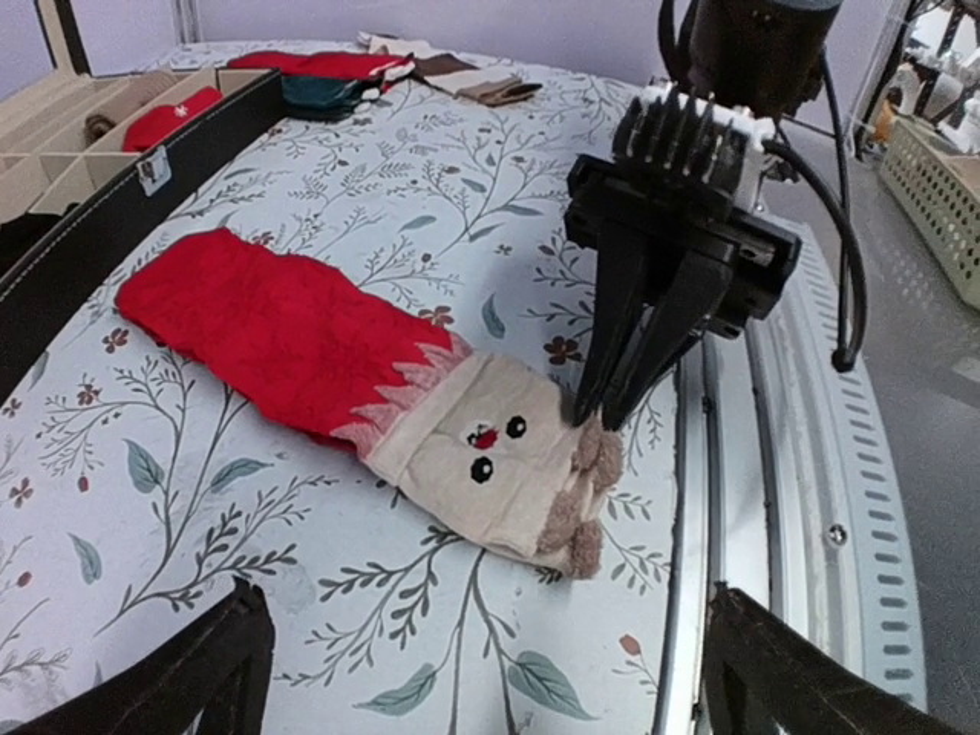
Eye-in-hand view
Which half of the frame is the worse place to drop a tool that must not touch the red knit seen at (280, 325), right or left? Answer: Left.
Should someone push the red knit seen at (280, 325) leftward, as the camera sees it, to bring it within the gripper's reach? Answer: No.
